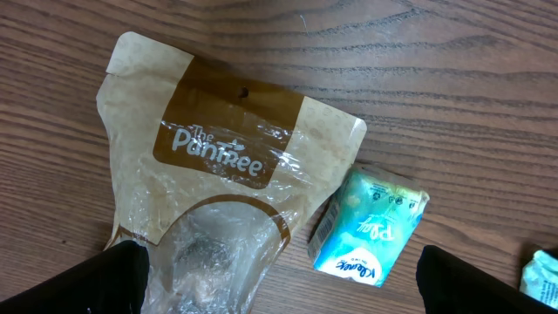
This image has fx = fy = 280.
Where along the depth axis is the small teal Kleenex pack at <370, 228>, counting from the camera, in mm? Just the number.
177
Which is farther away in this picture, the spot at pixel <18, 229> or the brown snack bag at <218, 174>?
spot at pixel <18, 229>
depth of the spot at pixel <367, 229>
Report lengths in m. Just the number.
0.177
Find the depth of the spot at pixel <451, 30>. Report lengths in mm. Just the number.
165
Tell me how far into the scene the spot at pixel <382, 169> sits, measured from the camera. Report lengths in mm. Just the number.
193
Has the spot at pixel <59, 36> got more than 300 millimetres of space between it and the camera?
no
